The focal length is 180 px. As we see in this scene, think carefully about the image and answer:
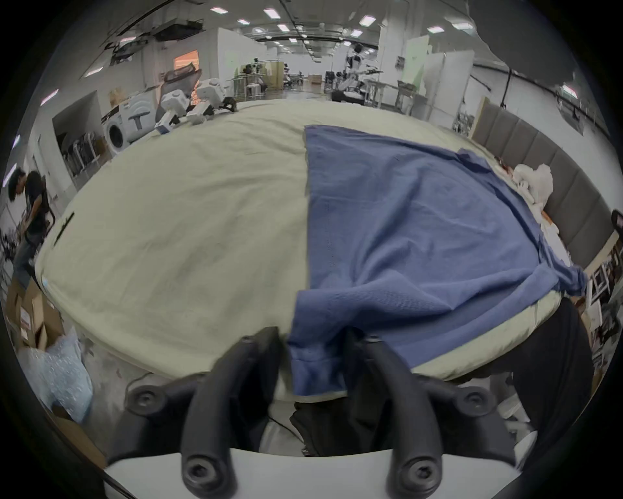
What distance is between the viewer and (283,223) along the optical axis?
168mm

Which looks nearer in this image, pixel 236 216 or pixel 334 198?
pixel 236 216

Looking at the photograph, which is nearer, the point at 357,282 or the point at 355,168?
the point at 357,282

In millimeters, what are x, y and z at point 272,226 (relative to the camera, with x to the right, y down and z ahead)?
(-37, -22, 164)

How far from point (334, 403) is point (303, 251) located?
0.377ft

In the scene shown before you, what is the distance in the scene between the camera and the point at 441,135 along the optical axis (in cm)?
58.4

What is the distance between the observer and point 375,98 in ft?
10.01

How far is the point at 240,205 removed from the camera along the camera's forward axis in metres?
0.18

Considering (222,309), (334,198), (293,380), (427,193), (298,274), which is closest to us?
(293,380)

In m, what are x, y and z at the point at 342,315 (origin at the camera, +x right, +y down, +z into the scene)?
(0.017, 0.036, 0.095)

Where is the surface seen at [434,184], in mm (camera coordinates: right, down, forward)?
(203, -108, 249)

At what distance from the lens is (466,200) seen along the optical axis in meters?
0.24

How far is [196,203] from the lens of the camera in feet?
0.60

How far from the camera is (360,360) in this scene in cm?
7.7

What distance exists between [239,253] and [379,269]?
0.373 ft

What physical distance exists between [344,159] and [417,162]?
0.546 ft

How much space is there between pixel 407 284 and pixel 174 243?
0.20m

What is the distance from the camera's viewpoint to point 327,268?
0.14 meters

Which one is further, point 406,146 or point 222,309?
point 406,146

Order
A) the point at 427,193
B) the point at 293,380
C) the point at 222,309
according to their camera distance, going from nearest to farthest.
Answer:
the point at 293,380
the point at 222,309
the point at 427,193

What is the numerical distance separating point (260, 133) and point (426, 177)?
0.35 metres

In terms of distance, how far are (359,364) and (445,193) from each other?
28.8 centimetres

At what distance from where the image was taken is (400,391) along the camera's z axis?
4.7cm
